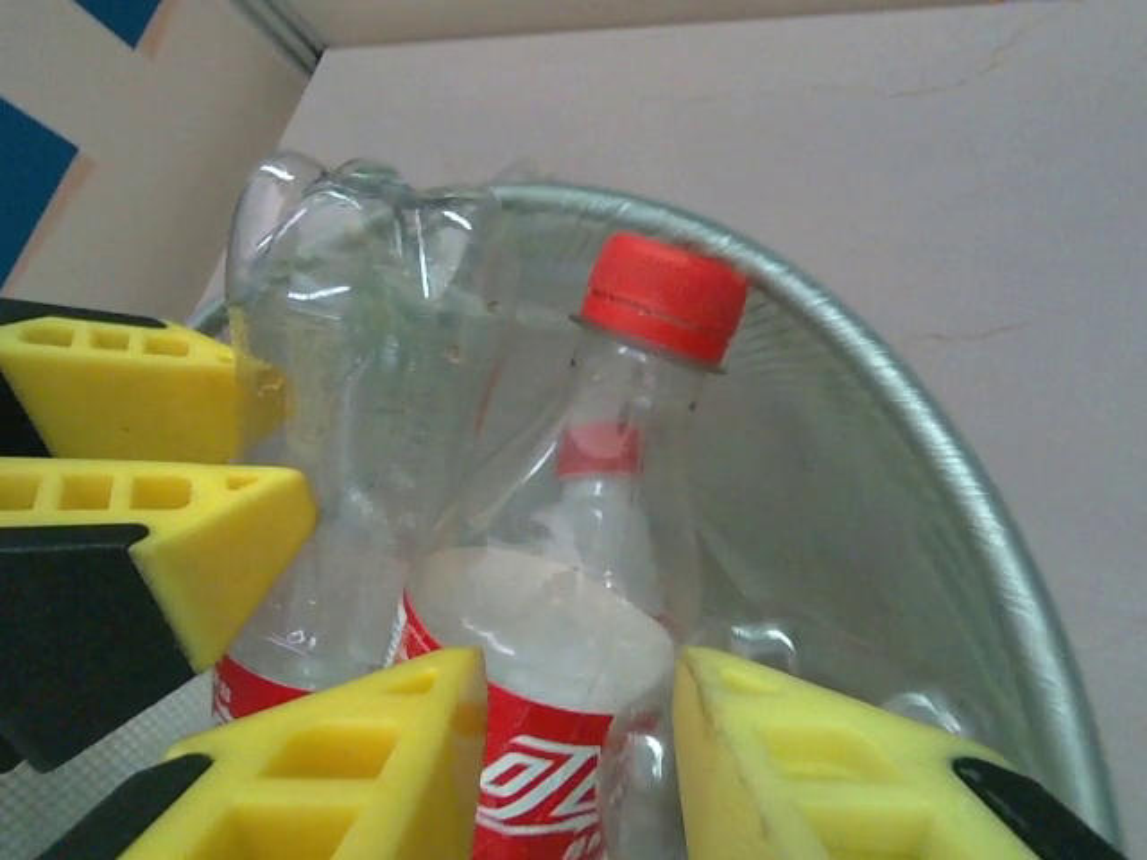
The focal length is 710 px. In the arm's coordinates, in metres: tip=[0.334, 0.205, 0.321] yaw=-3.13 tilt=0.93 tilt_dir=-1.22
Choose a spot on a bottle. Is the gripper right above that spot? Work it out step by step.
Bottle: pixel (586, 601)
Where the gripper would land: (822, 708)
Gap right in the image ≈ -0.008 m
Gap up in the image ≈ 0.014 m
Image right, in the arm's axes = (cos(yaw), sin(yaw)) = (cos(-3.13), sin(-3.13)) = (-1.000, -0.012)
Image up, in the arm's axes = (-sin(yaw), cos(yaw)) = (0.012, -1.000)
Move = gap right * image right + gap up * image up = -0.008 * (-1.000, -0.012) + 0.014 * (0.012, -1.000) = (0.008, -0.014) m
Target = tip + move = (0.334, 0.205) + (0.008, -0.014) = (0.342, 0.191) m
Length of the move = sqrt(0.008^2 + (-0.014)^2) = 0.016 m
Lined up (within 0.02 m)? 0.016 < 0.02, so yes
